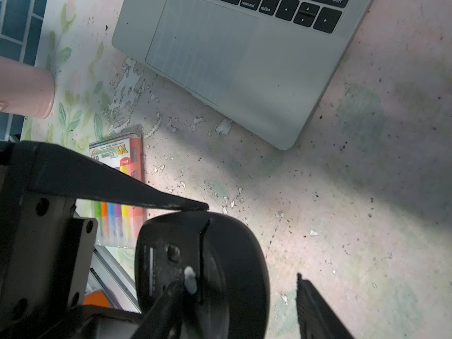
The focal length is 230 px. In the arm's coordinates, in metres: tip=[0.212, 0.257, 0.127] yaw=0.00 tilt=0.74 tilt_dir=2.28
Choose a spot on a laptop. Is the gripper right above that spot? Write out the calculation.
Laptop: pixel (258, 66)
Where the gripper would land: (236, 290)
Gap right in the picture ≈ -0.039 m (measured parallel to the ground, though from here the point appears right of the landing spot)
Gap up in the picture ≈ 0.142 m
Picture right, in the arm's axes = (cos(yaw), sin(yaw)) = (cos(0.00), sin(0.00)) = (1.000, 0.000)
Picture up, in the arm's axes = (-sin(yaw), cos(yaw)) = (0.000, 1.000)
Move = gap right × picture right + gap up × picture up = -0.039 × (1.000, 0.000) + 0.142 × (0.000, 1.000) = (-0.039, 0.142) m
New position = tip + move = (0.212, 0.257) + (-0.039, 0.142) = (0.173, 0.399) m
Length of the move = √((-0.039)² + 0.142²) = 0.147 m
Lined up (within 0.02 m)? 0.147 ≥ 0.02, so no
